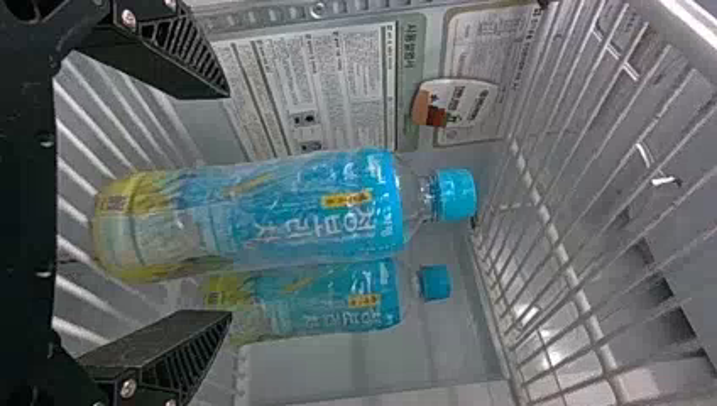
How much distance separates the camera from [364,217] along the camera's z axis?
0.629ft

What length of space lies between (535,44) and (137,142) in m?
0.285

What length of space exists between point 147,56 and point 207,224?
0.089m

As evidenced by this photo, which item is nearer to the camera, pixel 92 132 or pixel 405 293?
pixel 92 132

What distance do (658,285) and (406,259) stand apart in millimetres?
290

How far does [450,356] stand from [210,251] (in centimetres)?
31.4

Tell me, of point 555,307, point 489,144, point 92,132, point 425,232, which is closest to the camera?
point 92,132

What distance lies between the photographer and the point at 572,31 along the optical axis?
21.5cm

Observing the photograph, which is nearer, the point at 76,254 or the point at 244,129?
the point at 76,254

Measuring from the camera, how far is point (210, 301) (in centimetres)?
29.1

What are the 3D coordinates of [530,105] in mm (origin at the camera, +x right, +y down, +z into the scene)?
(128, -74, 282)

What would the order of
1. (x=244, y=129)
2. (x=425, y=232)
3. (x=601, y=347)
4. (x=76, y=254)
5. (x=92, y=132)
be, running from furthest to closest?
(x=425, y=232)
(x=244, y=129)
(x=601, y=347)
(x=92, y=132)
(x=76, y=254)

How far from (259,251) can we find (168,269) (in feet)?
0.167

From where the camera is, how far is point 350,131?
335 mm

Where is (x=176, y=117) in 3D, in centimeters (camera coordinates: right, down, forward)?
(-14.9, -6.7, 29.1)

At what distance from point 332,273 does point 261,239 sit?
11.2cm

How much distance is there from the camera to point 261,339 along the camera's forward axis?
0.296 metres

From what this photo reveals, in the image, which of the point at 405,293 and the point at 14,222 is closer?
the point at 14,222

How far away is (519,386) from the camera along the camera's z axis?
1.167ft

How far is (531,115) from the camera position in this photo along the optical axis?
27.9 centimetres

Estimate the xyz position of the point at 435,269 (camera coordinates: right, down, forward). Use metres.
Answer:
(0.059, 0.057, 0.306)

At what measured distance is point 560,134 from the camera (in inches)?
9.38

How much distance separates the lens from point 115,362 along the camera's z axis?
11.3cm
